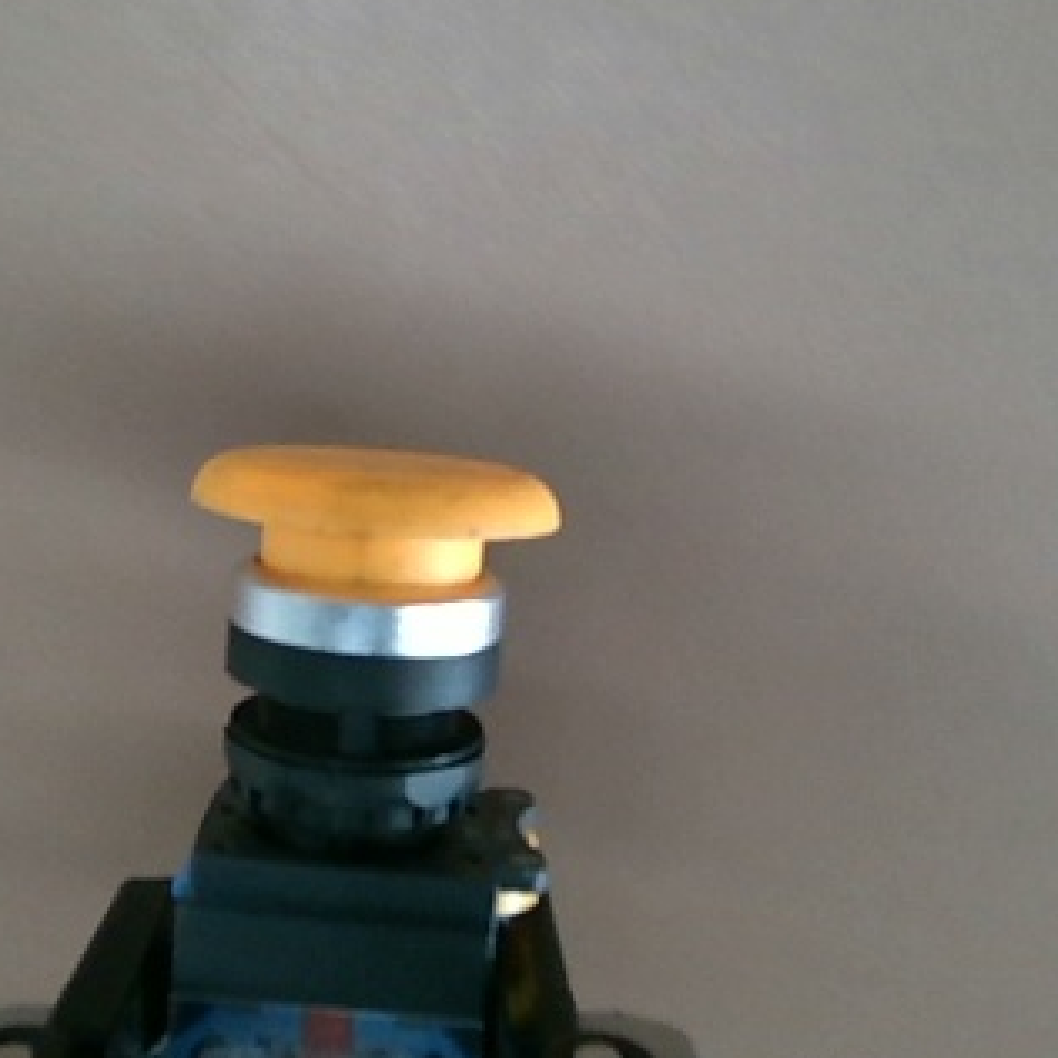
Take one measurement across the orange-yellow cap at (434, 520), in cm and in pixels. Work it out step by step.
Physical size ~ 3.4 cm
Edges: (242, 520), (557, 520)
Size in pixels = 557 - 242 = 315 px
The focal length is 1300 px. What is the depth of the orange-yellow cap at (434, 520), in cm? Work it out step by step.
Distance = focal length * physical size / size in pixels = 1300 * 3.4 / 315 = 14.0 cm
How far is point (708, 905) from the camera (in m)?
0.271
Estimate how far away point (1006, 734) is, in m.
0.262
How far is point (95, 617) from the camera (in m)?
0.257
